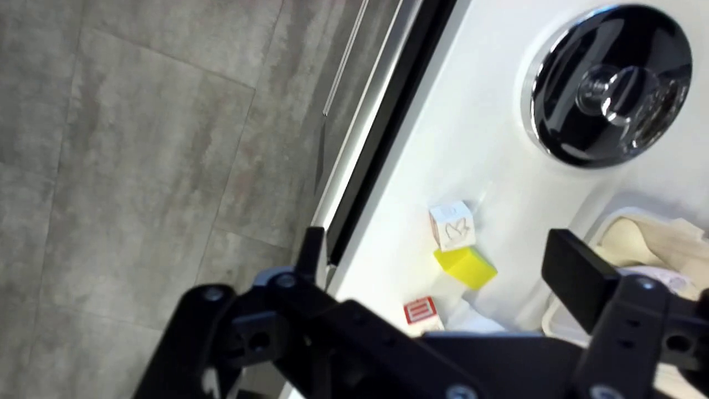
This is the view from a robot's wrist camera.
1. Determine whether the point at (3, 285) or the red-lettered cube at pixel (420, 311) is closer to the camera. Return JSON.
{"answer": "red-lettered cube at pixel (420, 311)"}
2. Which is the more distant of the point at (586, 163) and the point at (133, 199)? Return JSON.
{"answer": "point at (133, 199)"}
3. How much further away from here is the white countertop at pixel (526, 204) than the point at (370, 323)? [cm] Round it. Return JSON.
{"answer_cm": 27}
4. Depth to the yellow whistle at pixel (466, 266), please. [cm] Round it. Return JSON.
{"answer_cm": 36}
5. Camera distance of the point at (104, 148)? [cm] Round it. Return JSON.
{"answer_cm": 117}
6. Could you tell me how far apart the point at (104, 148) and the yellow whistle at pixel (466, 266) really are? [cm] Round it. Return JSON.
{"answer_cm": 117}
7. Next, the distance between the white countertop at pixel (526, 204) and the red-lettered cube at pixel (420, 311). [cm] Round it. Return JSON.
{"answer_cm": 14}
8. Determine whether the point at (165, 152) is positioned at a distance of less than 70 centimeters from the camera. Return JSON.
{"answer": false}
